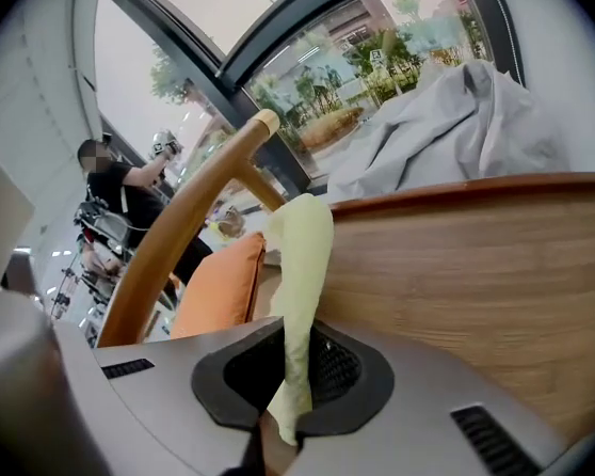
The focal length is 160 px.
depth of the cloth at column 306, row 260: 91mm
depth of the spot at pixel column 253, row 218: 1088mm
depth of the spot at pixel column 404, row 125: 344mm
depth of the spot at pixel column 341, row 254: 156mm
depth of the spot at pixel column 194, row 330: 372mm
depth of the spot at pixel column 373, row 184: 387mm
farthest of the spot at pixel column 385, row 155 and the spot at pixel column 202, row 282: The spot at pixel column 202, row 282
